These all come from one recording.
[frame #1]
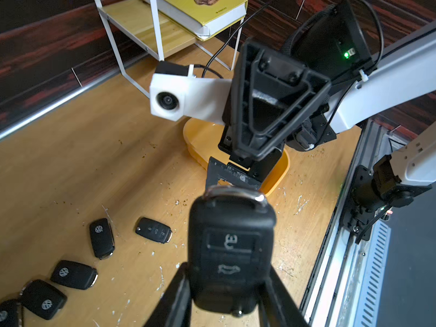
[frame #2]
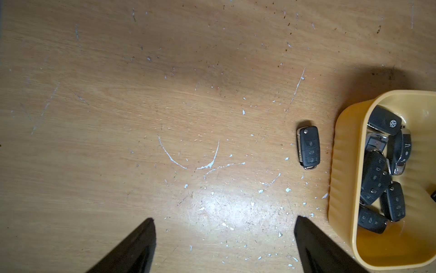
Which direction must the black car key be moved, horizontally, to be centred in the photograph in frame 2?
Left.
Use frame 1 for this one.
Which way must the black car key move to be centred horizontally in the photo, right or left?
Right.
